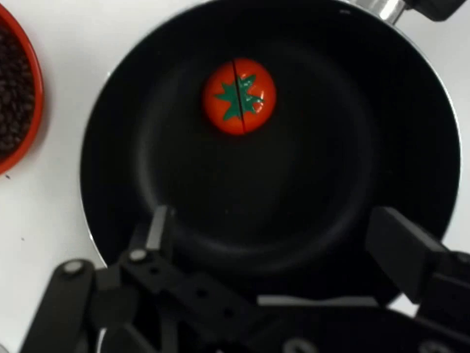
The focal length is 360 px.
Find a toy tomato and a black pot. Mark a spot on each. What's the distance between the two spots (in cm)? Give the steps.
Toy tomato: at (239, 92), depth ≈ 29.1 cm
Black pot: at (273, 190), depth ≈ 33.7 cm
Gap in the image plane ≈ 8.9 cm
Depth gap = 33.7 - 29.1 = 4.6 cm
Total distance = √(gap in the image plane² + depth gap²) = √(8.9² + 4.6²) = 10.0 cm
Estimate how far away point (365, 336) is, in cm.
8.6
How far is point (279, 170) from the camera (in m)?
0.33
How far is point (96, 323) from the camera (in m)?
0.11
